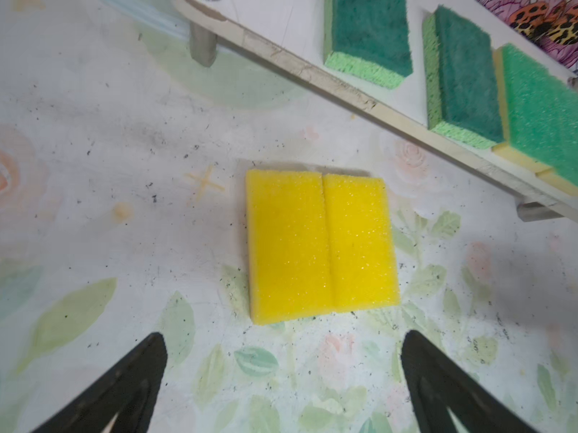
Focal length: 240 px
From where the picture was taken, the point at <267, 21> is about 17 centimetres away.
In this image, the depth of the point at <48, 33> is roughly 18 centimetres.
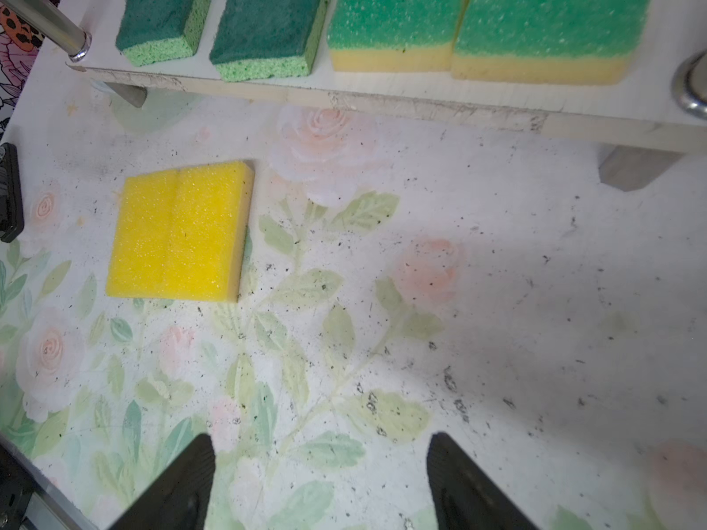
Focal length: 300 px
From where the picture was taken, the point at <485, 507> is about 6 centimetres away.
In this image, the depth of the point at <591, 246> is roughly 19 centimetres.
